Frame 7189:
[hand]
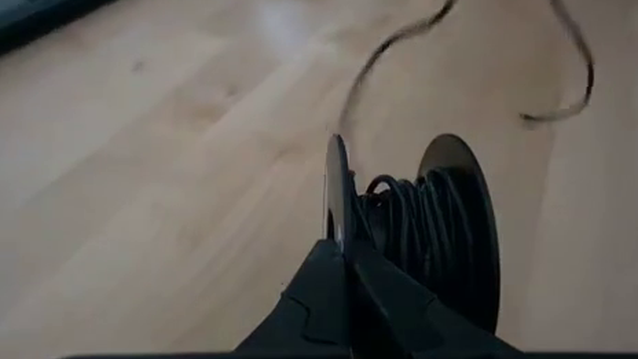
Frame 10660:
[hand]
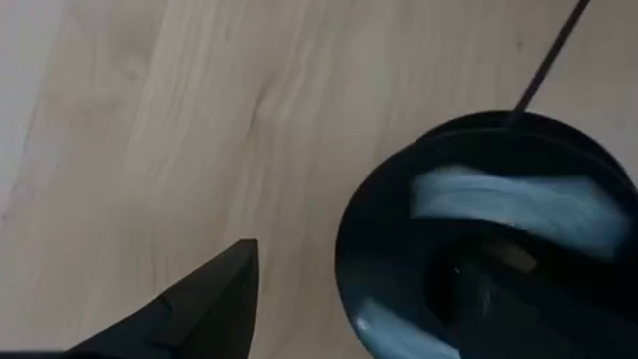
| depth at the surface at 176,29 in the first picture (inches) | 12.9 |
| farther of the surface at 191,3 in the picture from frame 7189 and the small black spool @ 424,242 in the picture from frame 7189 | surface at 191,3 in the picture from frame 7189 |
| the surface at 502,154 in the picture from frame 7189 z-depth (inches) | 9.5 |
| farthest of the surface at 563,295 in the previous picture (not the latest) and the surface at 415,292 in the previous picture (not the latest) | surface at 563,295 in the previous picture (not the latest) |
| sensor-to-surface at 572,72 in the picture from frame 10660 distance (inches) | 4.9 |
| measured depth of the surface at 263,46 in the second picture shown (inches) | 5.6 |
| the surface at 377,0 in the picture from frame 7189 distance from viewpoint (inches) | 14.8 |
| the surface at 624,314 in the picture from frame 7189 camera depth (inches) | 6.8 |
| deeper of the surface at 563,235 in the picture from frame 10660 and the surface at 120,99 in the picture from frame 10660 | surface at 120,99 in the picture from frame 10660 |
